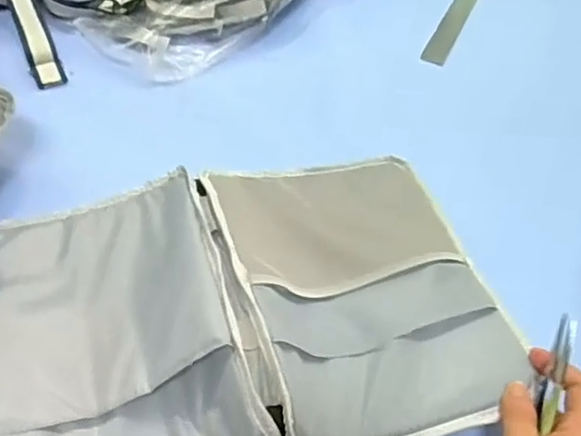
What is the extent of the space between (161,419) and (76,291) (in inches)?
5.19

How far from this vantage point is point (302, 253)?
1.678 ft

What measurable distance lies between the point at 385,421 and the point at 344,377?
0.043 metres

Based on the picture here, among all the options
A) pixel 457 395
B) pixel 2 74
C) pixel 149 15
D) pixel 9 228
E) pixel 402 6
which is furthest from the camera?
pixel 402 6

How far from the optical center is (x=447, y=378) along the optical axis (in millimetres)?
446

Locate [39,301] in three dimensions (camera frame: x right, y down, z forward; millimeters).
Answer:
(-198, 67, 470)

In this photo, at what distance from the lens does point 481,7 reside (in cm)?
85.2

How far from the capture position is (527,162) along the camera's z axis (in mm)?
777

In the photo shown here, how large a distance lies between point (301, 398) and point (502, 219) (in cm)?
46.8

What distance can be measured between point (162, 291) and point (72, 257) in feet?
0.293

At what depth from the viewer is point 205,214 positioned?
506mm

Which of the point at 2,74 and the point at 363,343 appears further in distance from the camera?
the point at 2,74

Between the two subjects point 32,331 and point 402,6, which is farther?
point 402,6

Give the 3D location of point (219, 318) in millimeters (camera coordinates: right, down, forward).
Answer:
(-51, 72, 430)

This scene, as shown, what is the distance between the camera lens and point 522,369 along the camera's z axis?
44.0cm

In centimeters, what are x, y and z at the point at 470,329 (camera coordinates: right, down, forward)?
(13.8, 8.7, 47.1)

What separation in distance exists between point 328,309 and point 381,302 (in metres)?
0.044

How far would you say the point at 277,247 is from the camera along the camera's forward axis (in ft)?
1.664

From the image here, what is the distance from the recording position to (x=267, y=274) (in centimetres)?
48.1

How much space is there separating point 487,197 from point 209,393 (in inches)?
20.10

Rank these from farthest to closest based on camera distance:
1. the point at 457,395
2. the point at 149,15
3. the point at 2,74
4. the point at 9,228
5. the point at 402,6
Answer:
the point at 402,6 → the point at 149,15 → the point at 2,74 → the point at 9,228 → the point at 457,395

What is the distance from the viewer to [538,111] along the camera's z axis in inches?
30.20

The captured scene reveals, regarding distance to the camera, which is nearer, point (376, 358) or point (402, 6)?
point (376, 358)
